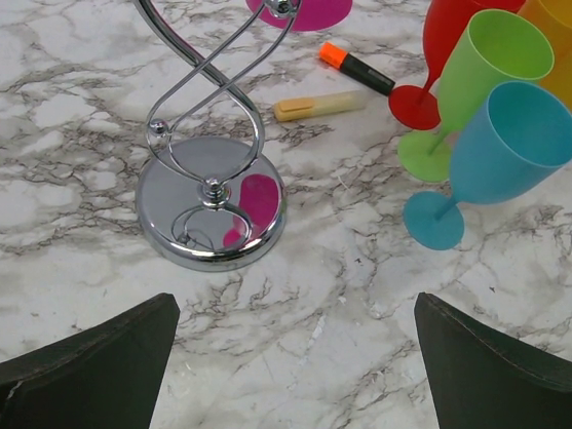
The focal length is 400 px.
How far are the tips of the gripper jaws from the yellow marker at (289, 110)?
Around 36.1 cm.
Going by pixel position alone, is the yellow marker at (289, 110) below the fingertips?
No.
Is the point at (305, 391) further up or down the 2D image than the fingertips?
Down.
